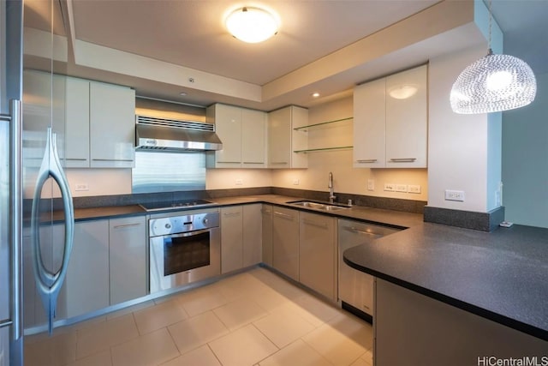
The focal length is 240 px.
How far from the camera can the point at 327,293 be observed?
232 cm

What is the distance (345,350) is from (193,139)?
2448mm

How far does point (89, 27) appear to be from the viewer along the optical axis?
177cm

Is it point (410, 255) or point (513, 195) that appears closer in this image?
point (410, 255)

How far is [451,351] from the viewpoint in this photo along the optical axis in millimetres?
917

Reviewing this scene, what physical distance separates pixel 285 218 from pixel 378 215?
3.39ft

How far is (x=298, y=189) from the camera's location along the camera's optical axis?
3.52 metres

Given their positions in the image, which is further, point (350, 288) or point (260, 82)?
point (260, 82)

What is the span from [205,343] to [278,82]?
103 inches

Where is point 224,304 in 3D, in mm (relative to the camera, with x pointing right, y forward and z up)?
(-477, 2330, -1178)

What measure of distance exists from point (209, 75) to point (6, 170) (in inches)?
90.1

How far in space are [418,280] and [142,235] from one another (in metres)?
2.29

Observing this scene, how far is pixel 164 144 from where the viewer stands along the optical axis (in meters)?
2.52

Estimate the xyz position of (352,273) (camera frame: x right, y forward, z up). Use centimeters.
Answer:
(69, 211, -79)

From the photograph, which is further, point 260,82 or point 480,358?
point 260,82

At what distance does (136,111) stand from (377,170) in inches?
109

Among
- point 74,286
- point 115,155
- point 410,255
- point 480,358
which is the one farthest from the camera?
point 115,155

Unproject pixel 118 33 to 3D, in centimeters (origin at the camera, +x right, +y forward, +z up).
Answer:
(-120, 186, 115)

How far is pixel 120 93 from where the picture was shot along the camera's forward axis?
2.42 metres

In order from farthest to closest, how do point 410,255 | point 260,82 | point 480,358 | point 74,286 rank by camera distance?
point 260,82, point 74,286, point 410,255, point 480,358

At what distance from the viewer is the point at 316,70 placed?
2.32 m

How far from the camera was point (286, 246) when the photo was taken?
278cm

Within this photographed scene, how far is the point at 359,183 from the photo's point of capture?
2.74 m
